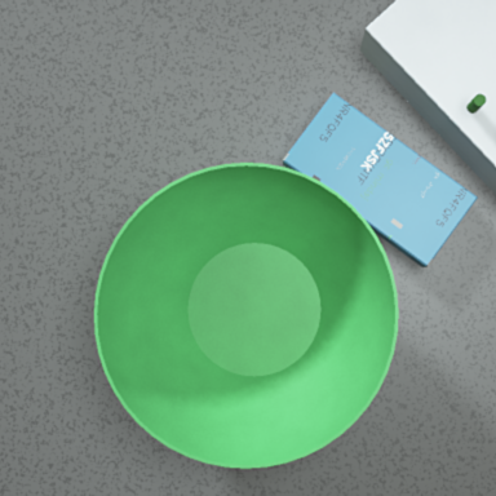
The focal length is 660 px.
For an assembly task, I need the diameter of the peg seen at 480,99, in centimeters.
0.6 cm
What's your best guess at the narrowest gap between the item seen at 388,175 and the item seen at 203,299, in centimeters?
2.2 cm
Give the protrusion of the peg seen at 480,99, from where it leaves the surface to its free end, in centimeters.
1.4 cm
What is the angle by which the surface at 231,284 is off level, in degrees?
0°
